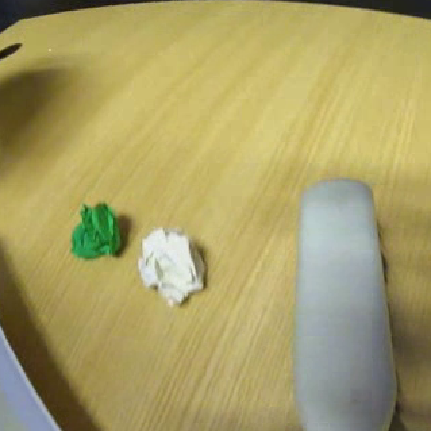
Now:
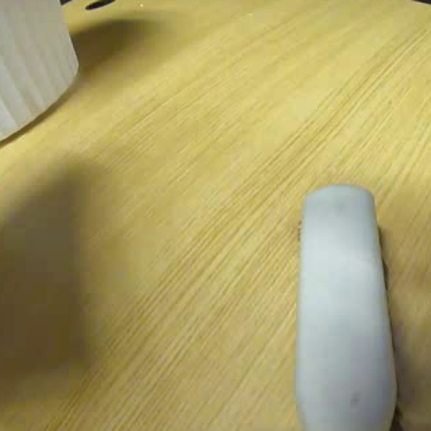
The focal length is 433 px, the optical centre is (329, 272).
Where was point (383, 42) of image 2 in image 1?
[323, 62]
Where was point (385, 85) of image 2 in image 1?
[335, 117]
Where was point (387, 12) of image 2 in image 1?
[317, 26]
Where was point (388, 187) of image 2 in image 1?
hidden
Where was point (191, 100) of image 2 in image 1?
[130, 165]
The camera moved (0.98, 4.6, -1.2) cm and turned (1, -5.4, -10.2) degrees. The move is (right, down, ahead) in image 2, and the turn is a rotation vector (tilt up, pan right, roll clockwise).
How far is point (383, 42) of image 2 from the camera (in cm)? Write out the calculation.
In image 1: (323, 62)
Lens distortion: too large to triangulate
Estimated depth ≈ 33.4 cm
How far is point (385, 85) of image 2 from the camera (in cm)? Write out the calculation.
In image 1: (335, 117)
Lens distortion: too large to triangulate
Estimated depth ≈ 29.2 cm
